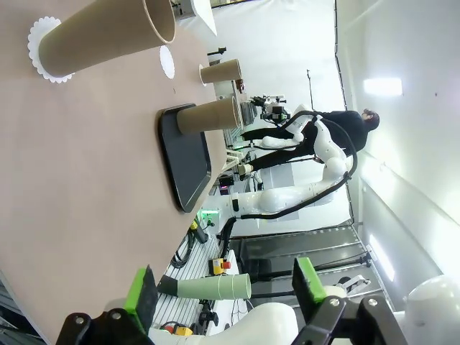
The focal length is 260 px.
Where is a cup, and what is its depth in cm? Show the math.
Pixel: (219, 114)
Opposite edges: (205, 103), (210, 130)
Apparent size = √((210 − 205)² + (130 − 103)²) = 27 px
Actual size ≈ 7.0 cm
Depth = focal length × actual size / apparent size = 260 × 7.0 / 27 = 67.4 cm
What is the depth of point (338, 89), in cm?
289.5
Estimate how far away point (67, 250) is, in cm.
25.3
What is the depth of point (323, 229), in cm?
361.0
